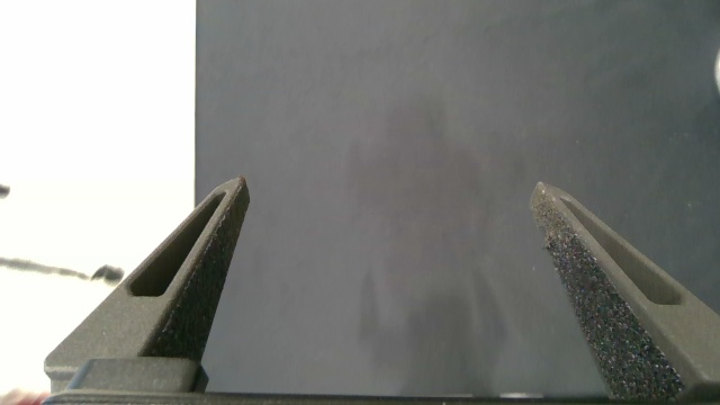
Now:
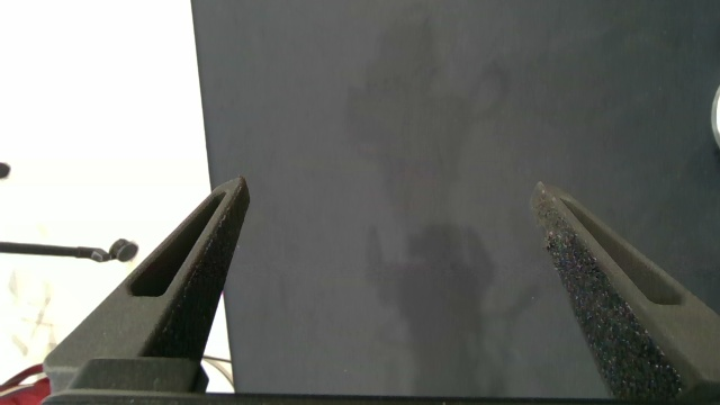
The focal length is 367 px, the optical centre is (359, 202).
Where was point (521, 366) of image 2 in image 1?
[524, 349]
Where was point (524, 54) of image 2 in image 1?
[516, 21]
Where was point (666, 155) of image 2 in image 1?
[672, 114]
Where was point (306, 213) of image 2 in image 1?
[288, 180]
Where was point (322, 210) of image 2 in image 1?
[305, 177]
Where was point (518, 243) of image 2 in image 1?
[516, 208]
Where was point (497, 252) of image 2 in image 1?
[494, 218]
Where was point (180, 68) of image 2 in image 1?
[176, 44]
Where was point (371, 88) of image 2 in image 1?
[362, 56]
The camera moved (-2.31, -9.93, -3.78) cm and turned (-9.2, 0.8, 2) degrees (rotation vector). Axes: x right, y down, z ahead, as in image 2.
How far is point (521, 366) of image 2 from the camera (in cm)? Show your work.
In image 1: (524, 349)
Lens distortion: small
Corrected for the turn = (524, 349) rotated by (9.2, -0.8, -2) degrees = (514, 278)
Shift in y = 278 - 366 = -88 px
Pixels from centre = 278 - 202 = 76 px
Depth = (focal length * move down - pixels from centre * move ahead) / shift = (367 * (-9.93) - 76 * (-3.78)) / (-88) = (-3644.31 - (-287.28)) / (-88) = -3357.03 / (-88) = 38.1 cm
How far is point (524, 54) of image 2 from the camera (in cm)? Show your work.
In image 1: (516, 21)
Lens distortion: small
Corrected for the turn = (516, 21) rotated by (9.2, -0.8, -2) degrees = (517, -64)
Shift in y = -64 - 54 = -118 px
Pixels from centre = -64 - 202 = -266 px
Depth = (focal length * move down - pixels from centre * move ahead) / shift = (367 * (-9.93) - (-266) * (-3.78)) / (-118) = (-3644.31 - 1005.48) / (-118) = -4649.79 / (-118) = 39.4 cm
